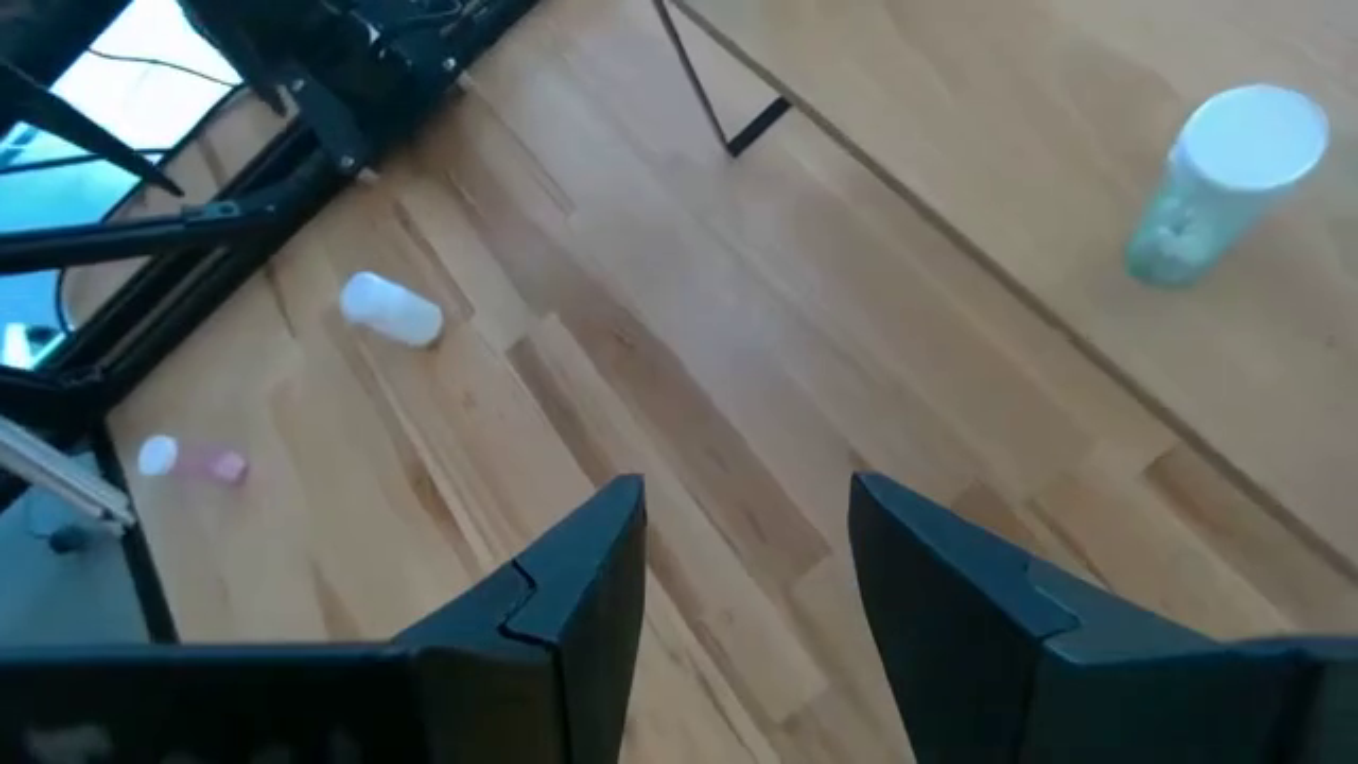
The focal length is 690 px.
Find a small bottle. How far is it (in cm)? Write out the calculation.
Pixel: (378, 306)
Edges: (342, 289), (440, 331)
Span in pixels = √((440 − 342)² + (331 − 289)²) = 107 px
Real span ≈ 6.6 cm
Depth = focal length × real span / span in pixels = 690 × 6.6 / 107 = 42.6 cm
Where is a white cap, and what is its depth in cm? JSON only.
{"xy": [1252, 145], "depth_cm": 15.1}
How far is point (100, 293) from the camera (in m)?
0.572
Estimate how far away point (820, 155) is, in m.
0.416
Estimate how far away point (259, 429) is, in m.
0.502
